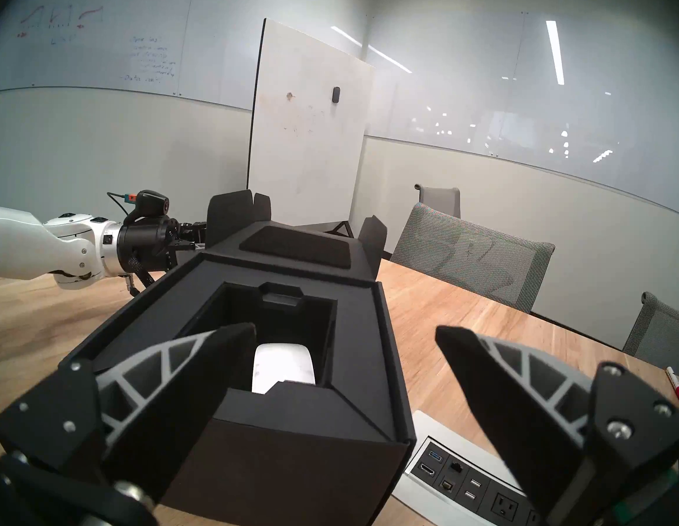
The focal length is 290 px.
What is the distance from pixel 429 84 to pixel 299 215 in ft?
5.38

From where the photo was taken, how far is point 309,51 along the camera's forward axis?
6.166 feet

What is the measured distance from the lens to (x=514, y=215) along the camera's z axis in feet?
6.91

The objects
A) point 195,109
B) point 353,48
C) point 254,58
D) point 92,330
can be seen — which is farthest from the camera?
point 353,48

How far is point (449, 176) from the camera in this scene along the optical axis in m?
2.38

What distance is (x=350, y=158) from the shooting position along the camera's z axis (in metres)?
2.63

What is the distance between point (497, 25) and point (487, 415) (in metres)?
2.89

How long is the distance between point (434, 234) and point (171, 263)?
0.77m

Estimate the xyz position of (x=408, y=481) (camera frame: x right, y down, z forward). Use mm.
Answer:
(70, 226, 268)

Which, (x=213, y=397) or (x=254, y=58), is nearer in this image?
(x=213, y=397)

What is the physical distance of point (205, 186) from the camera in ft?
6.57

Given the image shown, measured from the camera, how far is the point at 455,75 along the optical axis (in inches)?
85.29

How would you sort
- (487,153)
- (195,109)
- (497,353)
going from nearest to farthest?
(497,353) → (195,109) → (487,153)

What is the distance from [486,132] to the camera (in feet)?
6.95

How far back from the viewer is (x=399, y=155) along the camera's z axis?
2646 mm

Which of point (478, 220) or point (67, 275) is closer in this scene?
point (67, 275)

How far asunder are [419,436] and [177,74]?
2.18 m

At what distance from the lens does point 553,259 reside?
1975 mm

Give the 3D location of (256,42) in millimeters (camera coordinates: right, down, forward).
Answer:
(-614, -1600, 1840)

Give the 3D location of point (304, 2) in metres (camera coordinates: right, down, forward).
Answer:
(-0.286, -2.099, 1.950)

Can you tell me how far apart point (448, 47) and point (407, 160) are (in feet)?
3.40

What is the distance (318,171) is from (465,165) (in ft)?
4.13

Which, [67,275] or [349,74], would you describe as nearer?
[67,275]
